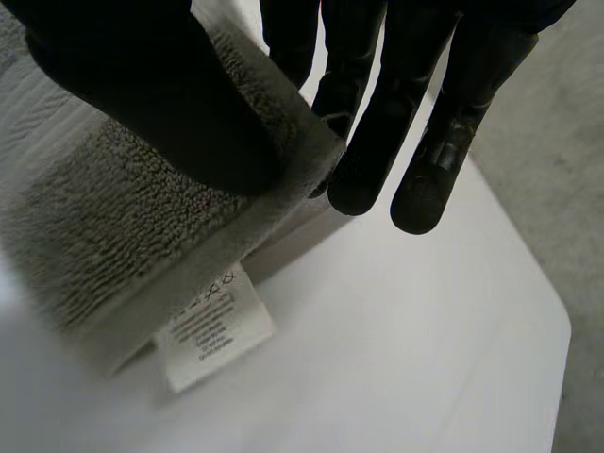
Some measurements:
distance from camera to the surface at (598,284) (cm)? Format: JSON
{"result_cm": 57.6}
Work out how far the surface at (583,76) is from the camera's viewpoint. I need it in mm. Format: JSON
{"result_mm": 521}
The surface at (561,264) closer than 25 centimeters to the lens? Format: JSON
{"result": false}
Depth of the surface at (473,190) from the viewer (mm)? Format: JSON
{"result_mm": 564}
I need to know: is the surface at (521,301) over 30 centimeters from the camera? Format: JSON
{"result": true}
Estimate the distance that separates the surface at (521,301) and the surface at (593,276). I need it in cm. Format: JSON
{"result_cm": 18.1}
